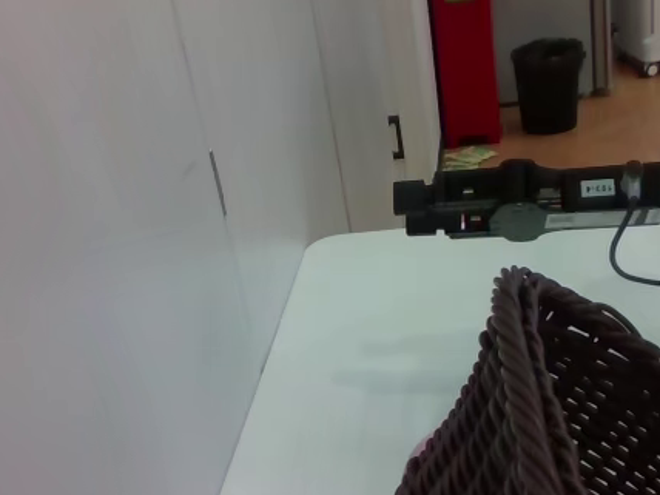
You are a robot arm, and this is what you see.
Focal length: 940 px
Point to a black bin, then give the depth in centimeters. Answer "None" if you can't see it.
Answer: x=545, y=82, 213.0 centimeters
